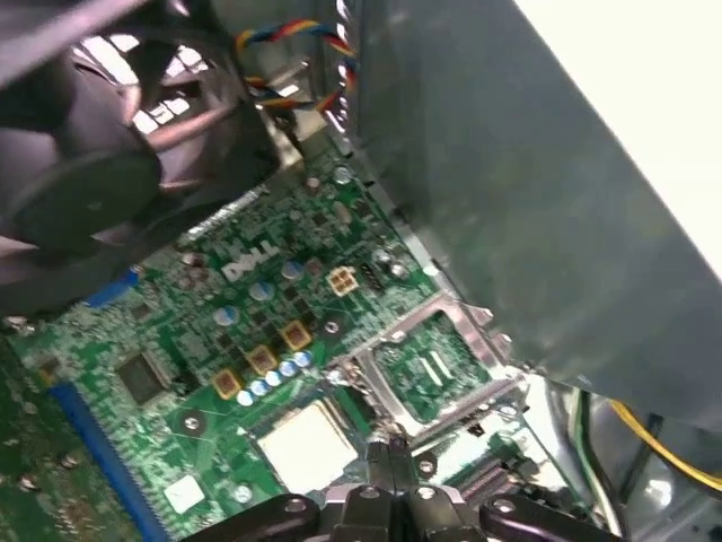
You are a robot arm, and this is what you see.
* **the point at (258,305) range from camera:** 8 in
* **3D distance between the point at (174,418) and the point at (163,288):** 2 in
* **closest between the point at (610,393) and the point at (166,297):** the point at (610,393)
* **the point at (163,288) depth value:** 8 in
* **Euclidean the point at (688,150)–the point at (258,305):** 7 in
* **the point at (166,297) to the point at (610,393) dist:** 7 in
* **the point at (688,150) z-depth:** 3 in
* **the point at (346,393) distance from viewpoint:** 8 in
